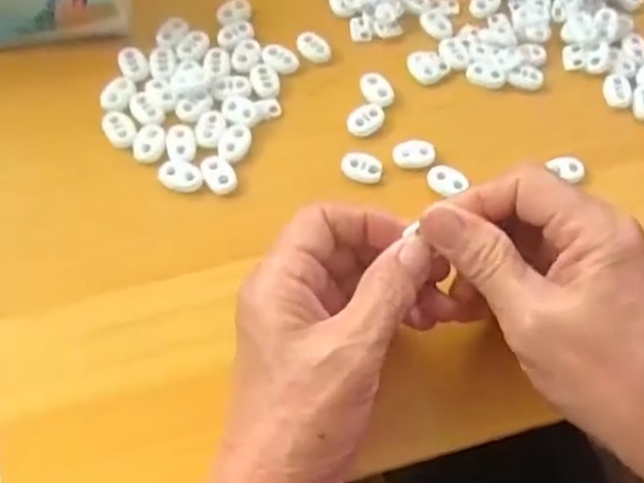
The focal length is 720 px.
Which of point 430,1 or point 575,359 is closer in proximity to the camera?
point 575,359

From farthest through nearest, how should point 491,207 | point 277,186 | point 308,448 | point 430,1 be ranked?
point 430,1 → point 277,186 → point 491,207 → point 308,448

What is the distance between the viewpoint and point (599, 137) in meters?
0.404

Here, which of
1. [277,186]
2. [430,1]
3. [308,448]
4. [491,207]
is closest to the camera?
[308,448]

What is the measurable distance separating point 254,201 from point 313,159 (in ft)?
0.135

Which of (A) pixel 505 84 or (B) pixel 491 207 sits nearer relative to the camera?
(B) pixel 491 207

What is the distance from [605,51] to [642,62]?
23 millimetres

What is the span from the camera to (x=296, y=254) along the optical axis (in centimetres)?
28.3

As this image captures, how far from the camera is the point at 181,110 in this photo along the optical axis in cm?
38.8

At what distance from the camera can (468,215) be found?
0.950 feet

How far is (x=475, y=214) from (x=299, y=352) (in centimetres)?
9.1

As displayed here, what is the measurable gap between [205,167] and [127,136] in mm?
45

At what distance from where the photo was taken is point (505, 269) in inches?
10.92

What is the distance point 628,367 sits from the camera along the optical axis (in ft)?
0.833

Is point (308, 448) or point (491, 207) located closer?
point (308, 448)

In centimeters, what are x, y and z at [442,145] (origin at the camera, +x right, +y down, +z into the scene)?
(6.6, -5.3, 39.4)

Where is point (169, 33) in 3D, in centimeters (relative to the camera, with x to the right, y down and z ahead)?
(-8.7, -11.9, 41.2)

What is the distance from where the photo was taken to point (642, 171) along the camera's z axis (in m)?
0.390

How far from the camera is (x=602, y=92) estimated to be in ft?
1.355

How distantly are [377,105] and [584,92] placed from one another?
0.123 m

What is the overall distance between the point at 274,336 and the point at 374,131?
16.4 centimetres

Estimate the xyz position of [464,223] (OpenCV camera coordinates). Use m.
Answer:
(0.058, -0.007, 0.290)

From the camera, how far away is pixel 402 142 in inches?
15.32
